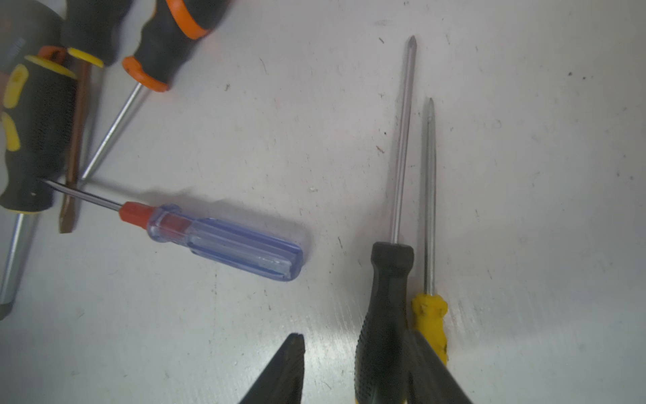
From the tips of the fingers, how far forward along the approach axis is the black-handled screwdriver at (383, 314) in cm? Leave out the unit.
0.6
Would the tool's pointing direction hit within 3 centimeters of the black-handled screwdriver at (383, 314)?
Yes
